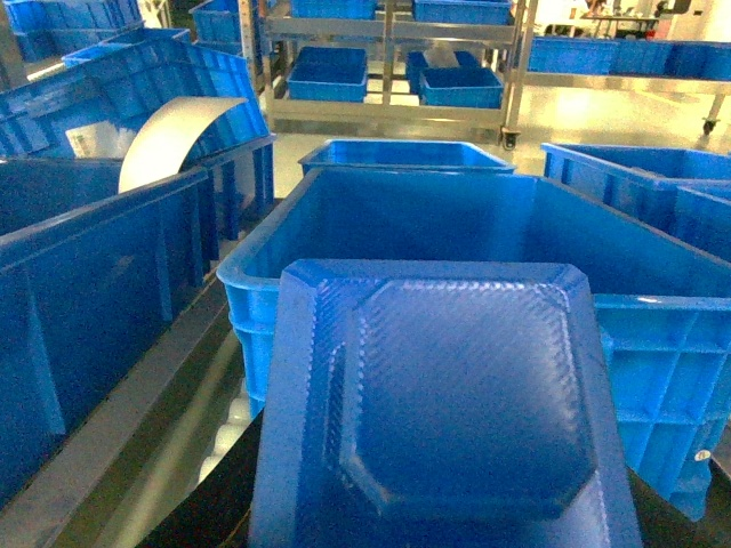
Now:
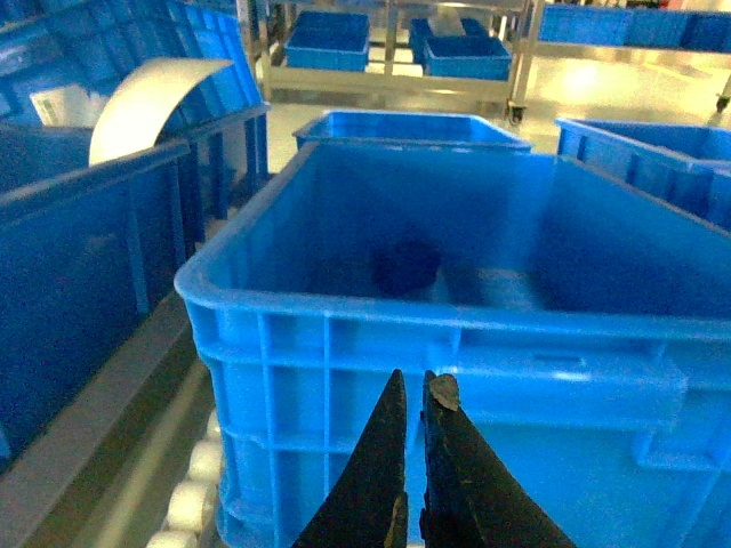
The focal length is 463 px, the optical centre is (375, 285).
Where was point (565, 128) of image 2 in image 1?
[550, 152]
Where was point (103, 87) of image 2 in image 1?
[130, 123]
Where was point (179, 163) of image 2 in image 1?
[199, 189]
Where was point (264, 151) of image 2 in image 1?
[270, 177]
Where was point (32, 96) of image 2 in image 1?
[68, 132]
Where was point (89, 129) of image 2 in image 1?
[117, 160]
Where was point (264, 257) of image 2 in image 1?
[279, 262]
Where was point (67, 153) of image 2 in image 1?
[98, 181]
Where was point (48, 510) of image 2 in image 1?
[102, 474]
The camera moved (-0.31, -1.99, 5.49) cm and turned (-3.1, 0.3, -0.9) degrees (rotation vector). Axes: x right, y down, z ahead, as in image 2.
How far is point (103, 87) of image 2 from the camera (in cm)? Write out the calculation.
Same point in image 1: (130, 123)
Lens distortion: small
With the camera's turn undone = (130, 123) rotated by (3.1, -0.3, 0.9) degrees = (125, 90)
Shift in x = 125 - 103 = 22 px
Pixels from centre = 125 - 375 = -250 px
Depth = (focal length * move right - pixels from centre * move ahead) / shift = (463 * (-0.31) - (-250) * 5.49) / 22 = (-143.53 - (-1372.5)) / 22 = 1228.97 / 22 = 55.9 cm
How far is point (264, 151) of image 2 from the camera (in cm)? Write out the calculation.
Same point in image 1: (270, 177)
Lens distortion: small
With the camera's turn undone = (270, 177) rotated by (3.1, -0.3, 0.9) degrees = (268, 148)
Shift in x = 268 - 264 = 4 px, too small to triangulate
Estimated depth ≈ 93.0 cm
